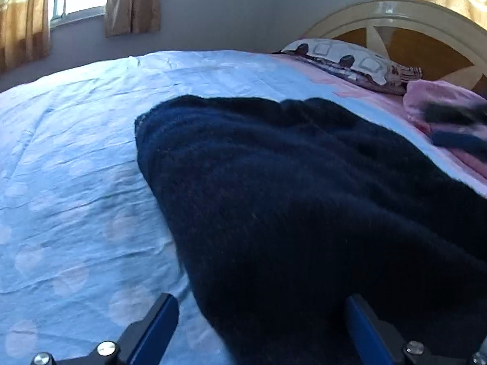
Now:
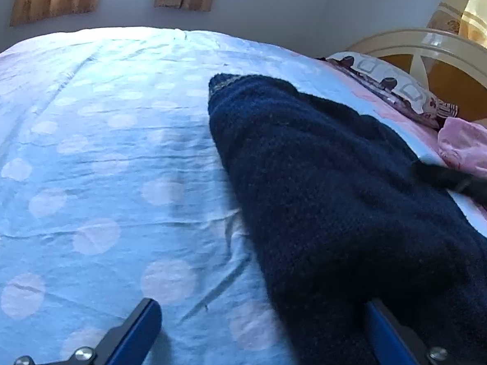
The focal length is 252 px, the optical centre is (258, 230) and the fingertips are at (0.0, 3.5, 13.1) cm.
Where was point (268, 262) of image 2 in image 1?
[197, 276]
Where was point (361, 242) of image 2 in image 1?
[285, 237]
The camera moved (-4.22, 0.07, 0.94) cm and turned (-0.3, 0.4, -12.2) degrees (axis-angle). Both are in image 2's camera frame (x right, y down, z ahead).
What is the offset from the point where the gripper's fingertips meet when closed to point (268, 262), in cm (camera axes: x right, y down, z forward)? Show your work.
Match in image 1: (197, 276)
Lens distortion: small
Without the rotation = (197, 276) rotated by (0.3, -0.4, 12.2) degrees = (187, 261)
Shift in x = 187 - 268 = -81 px
Pixels from centre = 187 - 258 = -71 px
Depth = (focal length * move right - pixels from centre * move ahead) / shift = (252 * (-4.22) - (-71) * 0.94) / (-81) = (-1063.44 - (-66.74)) / (-81) = -996.7 / (-81) = 12.3 cm
Right of the camera = (x - centre x) * depth / focal length = (268 - 258) * 12.3 / 252 = 0.5 cm
Down from the camera = (y - centre y) * depth / focal length = (262 - 230) * 12.3 / 252 = 1.6 cm
From the fingertips = (right, down, depth) - fingertips = (0.5, 1.6, 12.3) - (0.0, 3.5, 13.1) = (0.5, -1.9, -0.8) cm
If I closed now, would that point be between the fingertips? no
